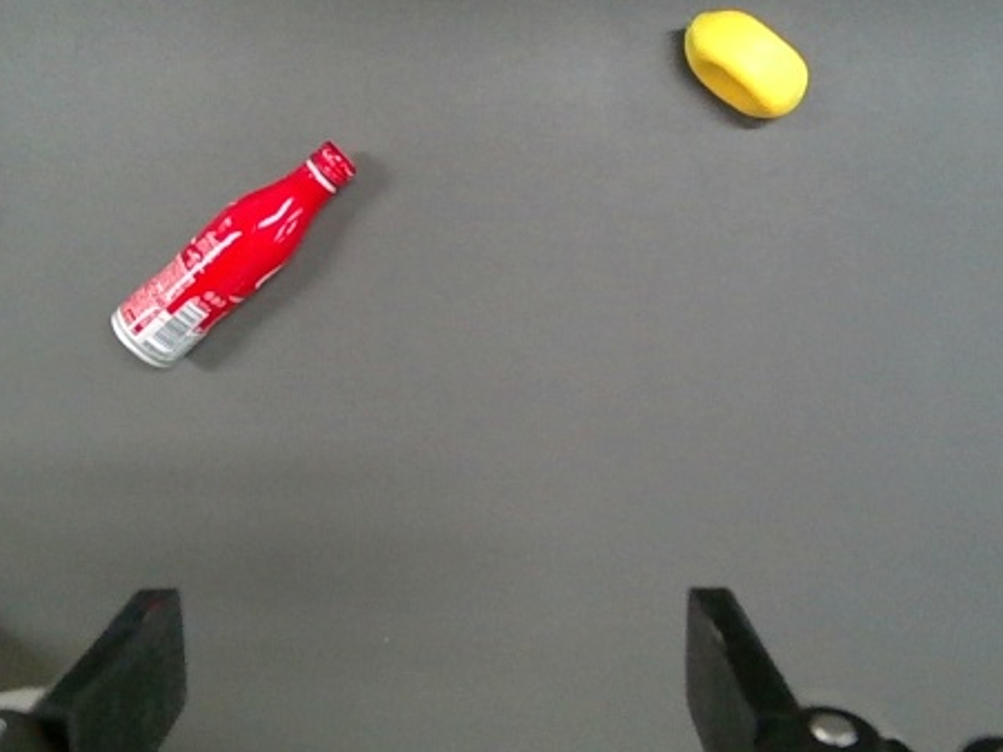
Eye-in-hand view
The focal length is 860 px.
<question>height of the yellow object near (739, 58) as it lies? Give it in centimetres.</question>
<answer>It stands 4.8 centimetres high.</answer>
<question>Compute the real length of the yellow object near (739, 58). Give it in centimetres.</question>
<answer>It comes to about 8.4 centimetres.</answer>
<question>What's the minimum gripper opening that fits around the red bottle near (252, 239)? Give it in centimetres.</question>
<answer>Probably around 5.0 centimetres.</answer>
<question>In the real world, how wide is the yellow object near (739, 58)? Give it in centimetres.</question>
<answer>I'd say 5.1 centimetres.</answer>
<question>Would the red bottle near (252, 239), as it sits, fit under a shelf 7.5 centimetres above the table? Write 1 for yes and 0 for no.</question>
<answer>1</answer>
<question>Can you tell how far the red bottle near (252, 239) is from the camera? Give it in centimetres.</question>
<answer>54.0 centimetres.</answer>
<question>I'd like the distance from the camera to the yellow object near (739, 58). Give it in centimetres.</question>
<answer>Depth: 53.3 centimetres.</answer>
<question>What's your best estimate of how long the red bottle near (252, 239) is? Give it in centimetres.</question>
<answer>It measures roughly 18.5 centimetres.</answer>
